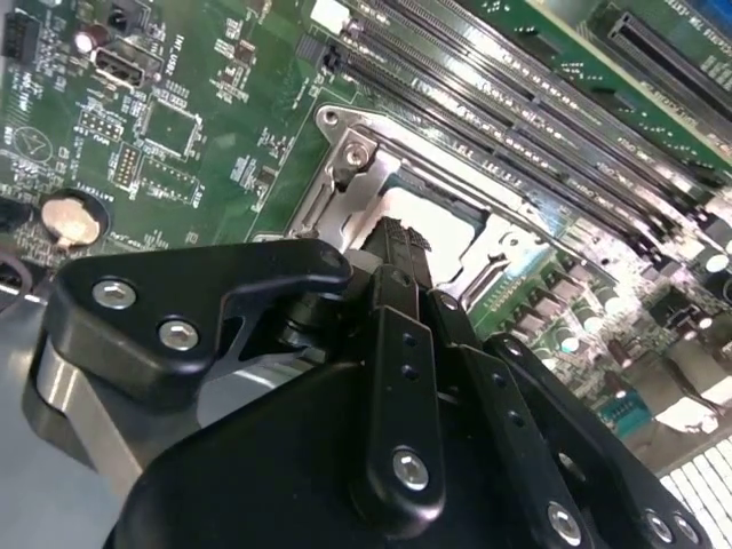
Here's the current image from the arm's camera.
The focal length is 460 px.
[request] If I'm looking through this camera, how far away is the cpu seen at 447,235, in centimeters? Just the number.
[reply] 16.9
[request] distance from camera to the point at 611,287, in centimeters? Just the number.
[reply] 19.3
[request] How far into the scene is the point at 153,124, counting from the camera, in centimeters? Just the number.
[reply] 15.1
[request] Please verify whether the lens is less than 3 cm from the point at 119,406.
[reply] No
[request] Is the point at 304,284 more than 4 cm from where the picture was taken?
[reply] Yes
